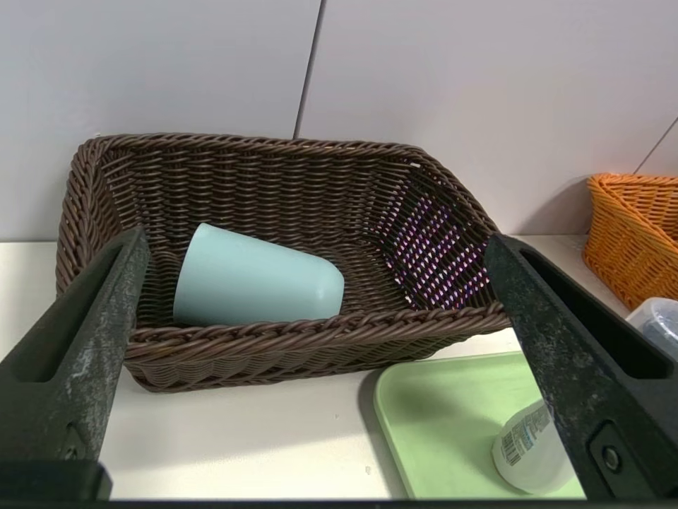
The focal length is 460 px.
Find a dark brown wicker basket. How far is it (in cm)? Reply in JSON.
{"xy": [268, 169], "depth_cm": 37.8}
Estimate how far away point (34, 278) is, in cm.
36.2
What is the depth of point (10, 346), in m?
0.313
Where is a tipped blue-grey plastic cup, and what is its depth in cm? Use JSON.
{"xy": [253, 279], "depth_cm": 28.7}
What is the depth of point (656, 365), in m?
0.078
